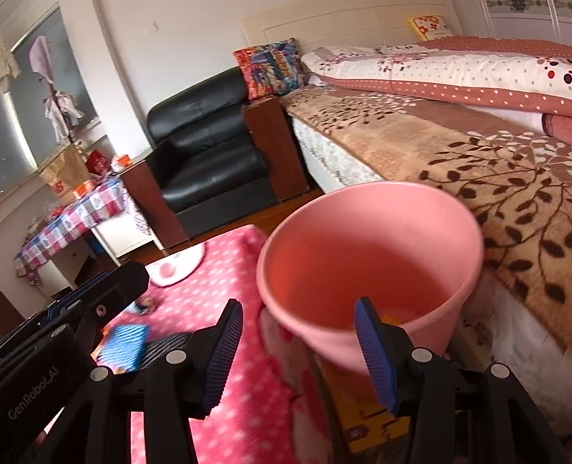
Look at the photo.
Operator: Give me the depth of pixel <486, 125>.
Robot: The estimated depth of pixel <486, 125> from the camera is 38.2 cm.
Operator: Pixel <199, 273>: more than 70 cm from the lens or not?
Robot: nope
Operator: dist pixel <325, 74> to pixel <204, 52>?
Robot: In the real scene, pixel <325, 74> and pixel <204, 52> are separated by 98.3 cm, point to point.
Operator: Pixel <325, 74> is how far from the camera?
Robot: The distance between the lens and pixel <325, 74> is 117.7 cm.
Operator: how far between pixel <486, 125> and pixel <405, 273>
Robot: The real-world distance between pixel <486, 125> and pixel <405, 273> is approximately 32.5 cm.
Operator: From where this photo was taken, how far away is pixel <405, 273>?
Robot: The distance from the camera to pixel <405, 273> is 37.4 cm.
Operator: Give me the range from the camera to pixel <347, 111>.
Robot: The image puts pixel <347, 111> at a depth of 75.3 cm.
